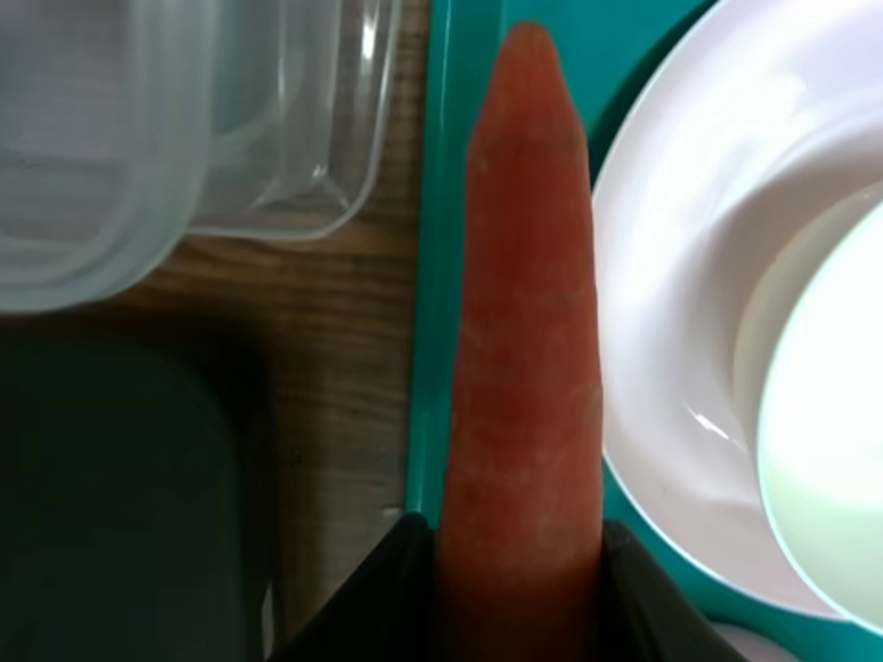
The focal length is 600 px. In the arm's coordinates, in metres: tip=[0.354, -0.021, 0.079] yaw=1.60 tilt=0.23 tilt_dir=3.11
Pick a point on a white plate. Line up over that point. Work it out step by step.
White plate: pixel (815, 94)
Where the gripper would land: (507, 544)
Gap right in the picture ≈ 0.077 m
Gap up in the picture ≈ 0.080 m
Picture right, in the arm's axes = (cos(yaw), sin(yaw)) = (cos(1.60), sin(1.60)) = (-0.029, 1.000)
Picture up, in the arm's axes = (-sin(yaw), cos(yaw)) = (-1.000, -0.029)
Move = gap right * picture right + gap up * picture up = 0.077 * (-0.029, 1.000) + 0.080 * (-1.000, -0.029) = (-0.082, 0.075) m
Target = tip + move = (0.354, -0.021) + (-0.082, 0.075) = (0.272, 0.054) m
Distance to move = sqrt((-0.082)^2 + 0.075^2) = 0.111 m
Already lined up (within 0.02 m)? 0.111 >= 0.02, so no
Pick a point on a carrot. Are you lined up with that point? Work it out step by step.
Carrot: pixel (517, 554)
Where the gripper would land: (507, 544)
Gap right in the picture ≈ 0.001 m
Gap up in the picture ≈ 0.012 m
Picture right, in the arm's axes = (cos(yaw), sin(yaw)) = (cos(1.60), sin(1.60)) = (-0.029, 1.000)
Picture up, in the arm's axes = (-sin(yaw), cos(yaw)) = (-1.000, -0.029)
Move = gap right * picture right + gap up * picture up = 0.001 * (-0.029, 1.000) + 0.012 * (-1.000, -0.029) = (-0.012, 0.001) m
Target = tip + move = (0.354, -0.021) + (-0.012, 0.001) = (0.342, -0.020) m
Distance to move = sqrt((-0.012)^2 + 0.001^2) = 0.012 m
Lined up (within 0.02 m)? 0.012 < 0.02, so yes
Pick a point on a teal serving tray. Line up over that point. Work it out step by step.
Teal serving tray: pixel (615, 35)
Where the gripper would land: (507, 544)
Gap right in the picture ≈ 0.027 m
Gap up in the picture ≈ 0.094 m
Picture right, in the arm's axes = (cos(yaw), sin(yaw)) = (cos(1.60), sin(1.60)) = (-0.029, 1.000)
Picture up, in the arm's axes = (-sin(yaw), cos(yaw)) = (-1.000, -0.029)
Move = gap right * picture right + gap up * picture up = 0.027 * (-0.029, 1.000) + 0.094 * (-1.000, -0.029) = (-0.095, 0.024) m
Target = tip + move = (0.354, -0.021) + (-0.095, 0.024) = (0.259, 0.003) m
Distance to move = sqrt((-0.095)^2 + 0.024^2) = 0.098 m
Already lined up (within 0.02 m)? 0.098 >= 0.02, so no
